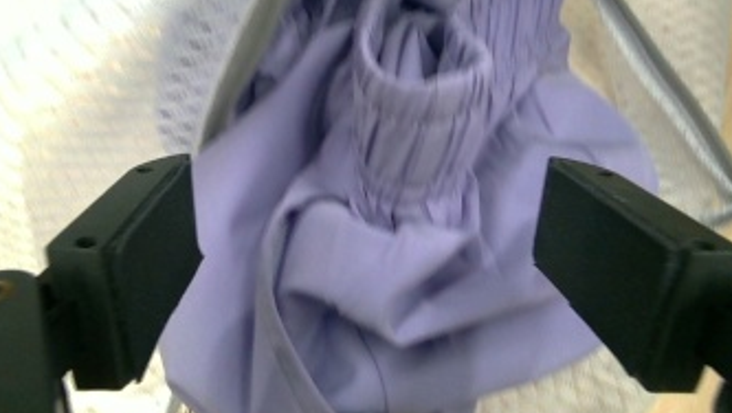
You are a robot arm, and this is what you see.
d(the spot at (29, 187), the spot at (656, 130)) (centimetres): 25.2
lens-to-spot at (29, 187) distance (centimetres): 18.1
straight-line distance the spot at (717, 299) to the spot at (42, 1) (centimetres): 26.8
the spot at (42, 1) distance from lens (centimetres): 21.0
